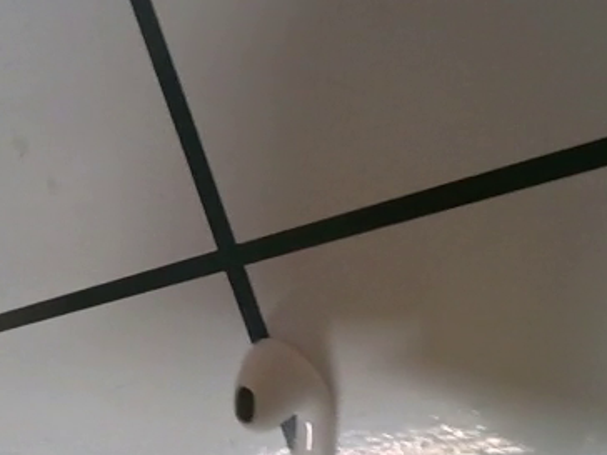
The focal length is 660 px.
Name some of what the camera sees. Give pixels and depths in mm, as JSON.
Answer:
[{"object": "tiled tabletop", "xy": [501, 42], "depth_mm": 98}]

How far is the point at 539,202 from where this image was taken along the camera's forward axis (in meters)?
0.101

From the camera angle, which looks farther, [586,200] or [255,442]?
[255,442]

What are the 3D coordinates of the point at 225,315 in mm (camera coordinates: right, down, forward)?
(-14, 16, 120)

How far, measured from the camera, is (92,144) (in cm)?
12.0

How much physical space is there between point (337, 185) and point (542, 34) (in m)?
0.036

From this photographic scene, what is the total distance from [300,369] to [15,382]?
0.225ft

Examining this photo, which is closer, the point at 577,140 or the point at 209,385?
the point at 577,140

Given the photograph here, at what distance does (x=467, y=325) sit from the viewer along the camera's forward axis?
0.108 m

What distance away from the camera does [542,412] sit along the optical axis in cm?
10.7

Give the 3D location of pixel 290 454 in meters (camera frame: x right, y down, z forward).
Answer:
(-0.002, 0.043, 0.122)

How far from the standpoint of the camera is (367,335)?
0.113 metres

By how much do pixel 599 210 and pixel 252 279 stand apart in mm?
55

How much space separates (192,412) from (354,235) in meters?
0.049

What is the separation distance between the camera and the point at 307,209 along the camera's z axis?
11.1 cm

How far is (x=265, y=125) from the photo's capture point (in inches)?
4.33

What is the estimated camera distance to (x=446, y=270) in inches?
4.21
